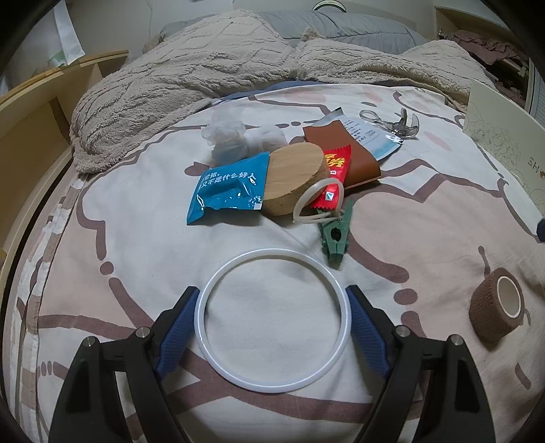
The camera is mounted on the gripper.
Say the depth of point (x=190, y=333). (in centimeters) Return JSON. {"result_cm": 9.1}
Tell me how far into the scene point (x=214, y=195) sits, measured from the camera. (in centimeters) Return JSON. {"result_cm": 14.8}
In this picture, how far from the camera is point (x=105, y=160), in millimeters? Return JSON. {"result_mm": 215}
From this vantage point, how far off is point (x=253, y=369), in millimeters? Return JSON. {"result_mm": 82}
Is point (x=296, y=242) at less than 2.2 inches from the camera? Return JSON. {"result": false}
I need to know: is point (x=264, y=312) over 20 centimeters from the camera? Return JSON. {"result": false}
